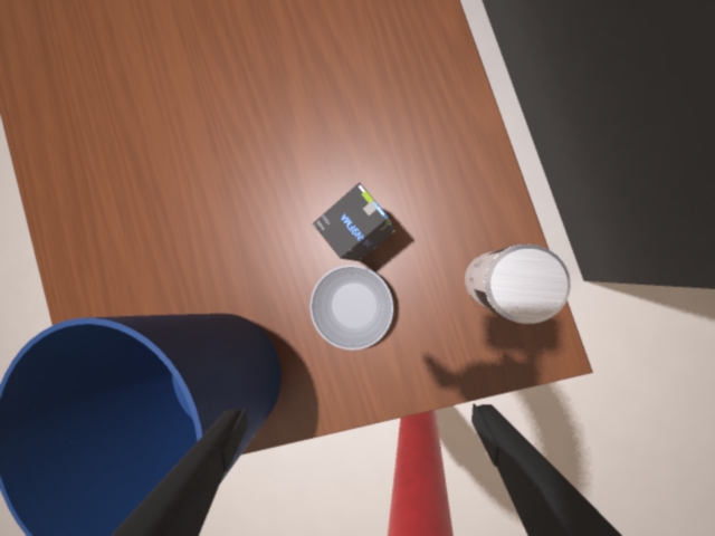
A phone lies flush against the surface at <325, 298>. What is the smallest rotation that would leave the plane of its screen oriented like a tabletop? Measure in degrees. 40
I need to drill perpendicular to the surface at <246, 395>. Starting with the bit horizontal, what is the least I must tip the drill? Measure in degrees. 6
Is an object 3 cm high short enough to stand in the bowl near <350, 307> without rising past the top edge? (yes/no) no
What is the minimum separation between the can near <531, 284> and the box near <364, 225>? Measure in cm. 10
